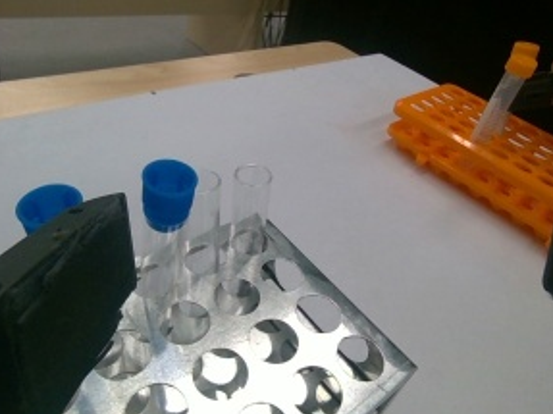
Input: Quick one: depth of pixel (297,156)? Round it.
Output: Approximately 39 cm.
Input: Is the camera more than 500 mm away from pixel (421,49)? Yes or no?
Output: Yes.
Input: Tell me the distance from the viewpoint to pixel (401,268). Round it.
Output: Approximately 30 cm.
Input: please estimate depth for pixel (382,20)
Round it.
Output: Approximately 134 cm.
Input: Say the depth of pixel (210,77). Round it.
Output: Approximately 52 cm.
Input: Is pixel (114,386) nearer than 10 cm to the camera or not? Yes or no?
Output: No.
